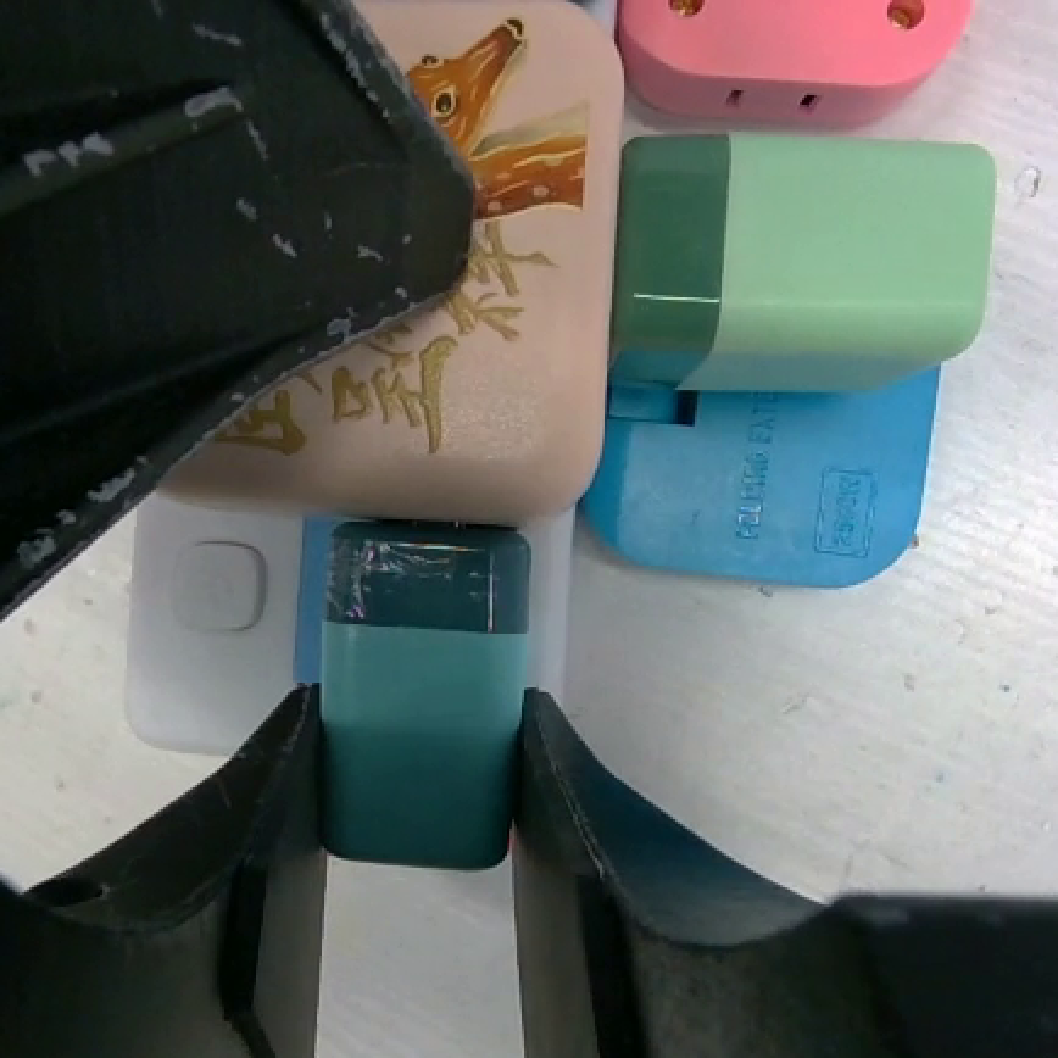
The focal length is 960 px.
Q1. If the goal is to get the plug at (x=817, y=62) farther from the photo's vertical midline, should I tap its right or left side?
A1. Left.

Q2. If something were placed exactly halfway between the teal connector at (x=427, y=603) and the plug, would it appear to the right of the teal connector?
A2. Yes.

